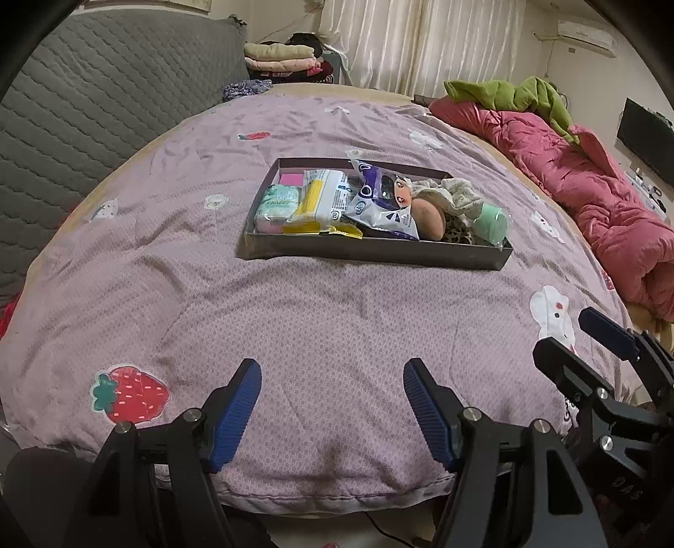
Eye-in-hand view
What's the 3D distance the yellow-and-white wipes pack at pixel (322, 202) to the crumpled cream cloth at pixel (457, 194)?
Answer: 6 inches
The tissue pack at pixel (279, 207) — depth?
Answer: 10 inches
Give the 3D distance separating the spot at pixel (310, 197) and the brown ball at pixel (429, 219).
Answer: 5 inches
